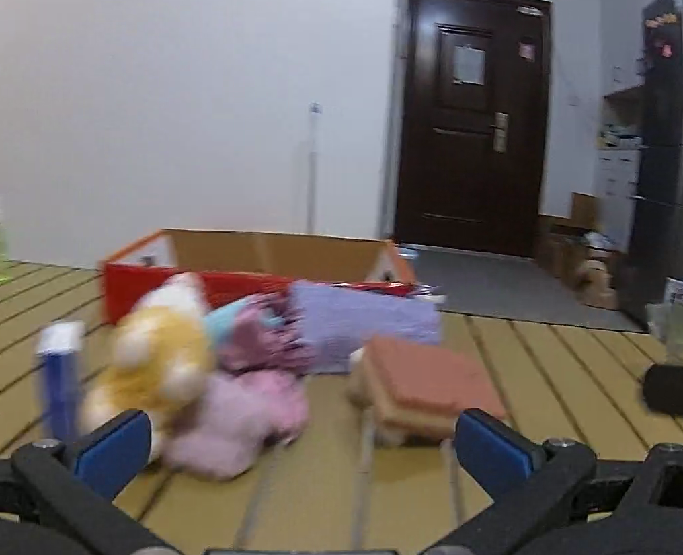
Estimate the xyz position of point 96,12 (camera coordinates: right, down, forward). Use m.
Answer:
(-0.973, -1.092, 1.660)

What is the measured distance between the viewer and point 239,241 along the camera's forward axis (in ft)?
2.33

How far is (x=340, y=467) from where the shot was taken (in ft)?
1.02

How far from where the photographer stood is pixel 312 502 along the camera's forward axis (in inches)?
10.74

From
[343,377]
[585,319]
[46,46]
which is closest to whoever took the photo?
[343,377]

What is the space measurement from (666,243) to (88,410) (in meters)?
2.54

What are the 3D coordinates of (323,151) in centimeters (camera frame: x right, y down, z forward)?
(-6.1, -43.4, 169.8)

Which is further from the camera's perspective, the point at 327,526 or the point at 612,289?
the point at 612,289

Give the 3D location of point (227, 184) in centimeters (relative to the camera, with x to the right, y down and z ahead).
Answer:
(-40.7, -33.6, 175.7)

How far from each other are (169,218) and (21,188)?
2.582 ft

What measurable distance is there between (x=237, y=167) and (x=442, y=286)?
1.59 metres

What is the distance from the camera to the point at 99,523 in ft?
0.21

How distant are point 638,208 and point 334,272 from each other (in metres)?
2.40

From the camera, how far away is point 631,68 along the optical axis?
2.87 m

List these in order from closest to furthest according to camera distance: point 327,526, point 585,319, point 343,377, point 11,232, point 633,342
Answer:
point 327,526
point 343,377
point 633,342
point 11,232
point 585,319

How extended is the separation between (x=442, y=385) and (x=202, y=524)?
0.589 feet

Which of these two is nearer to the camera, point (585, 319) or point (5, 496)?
point (5, 496)

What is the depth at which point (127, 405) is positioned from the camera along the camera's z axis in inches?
10.23

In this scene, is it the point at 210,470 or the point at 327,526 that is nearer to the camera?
the point at 327,526

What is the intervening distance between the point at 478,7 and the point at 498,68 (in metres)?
0.53

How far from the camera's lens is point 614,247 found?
305.4 cm

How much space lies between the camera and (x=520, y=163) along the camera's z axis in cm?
376.7

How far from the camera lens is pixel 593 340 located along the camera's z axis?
0.59 meters
